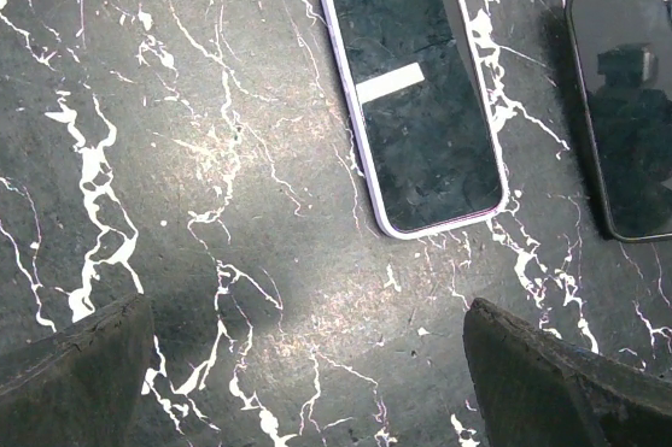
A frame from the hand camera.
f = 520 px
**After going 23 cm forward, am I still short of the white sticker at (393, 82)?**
No.

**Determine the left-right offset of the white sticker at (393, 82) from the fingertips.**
0.044 m to the right.

